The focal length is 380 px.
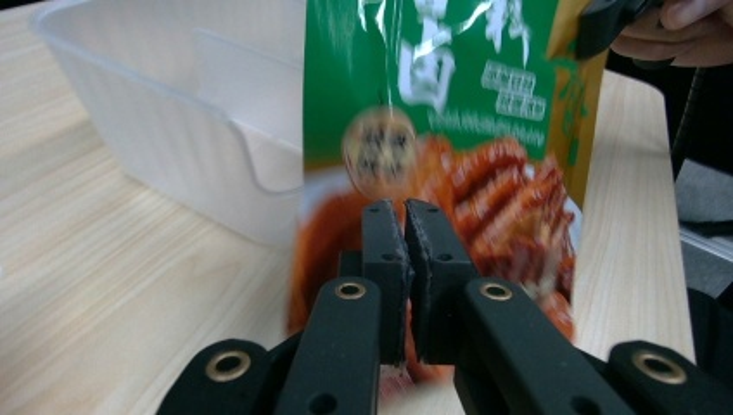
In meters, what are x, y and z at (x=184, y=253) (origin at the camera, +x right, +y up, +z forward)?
(-0.098, -0.024, 0.201)

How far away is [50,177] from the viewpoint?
222mm

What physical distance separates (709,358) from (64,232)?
443 millimetres

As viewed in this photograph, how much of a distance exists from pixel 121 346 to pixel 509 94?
19.8 centimetres

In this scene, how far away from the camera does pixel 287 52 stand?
1.120 ft

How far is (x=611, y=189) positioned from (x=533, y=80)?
0.192 meters

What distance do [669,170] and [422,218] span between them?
342 mm

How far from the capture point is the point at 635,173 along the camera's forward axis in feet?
1.032

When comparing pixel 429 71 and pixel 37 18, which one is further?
pixel 37 18

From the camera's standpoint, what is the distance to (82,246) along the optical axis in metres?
0.194

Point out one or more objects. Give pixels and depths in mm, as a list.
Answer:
- green snack packet (450, 113): 145 mm

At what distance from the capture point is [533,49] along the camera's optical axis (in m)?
0.152

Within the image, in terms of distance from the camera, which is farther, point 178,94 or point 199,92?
point 199,92

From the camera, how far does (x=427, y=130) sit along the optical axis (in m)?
0.142

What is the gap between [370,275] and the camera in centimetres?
7.8

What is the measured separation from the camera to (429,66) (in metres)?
0.140

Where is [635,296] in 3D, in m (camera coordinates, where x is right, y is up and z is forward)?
(0.163, -0.054, 0.225)

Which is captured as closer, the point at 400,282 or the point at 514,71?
the point at 400,282
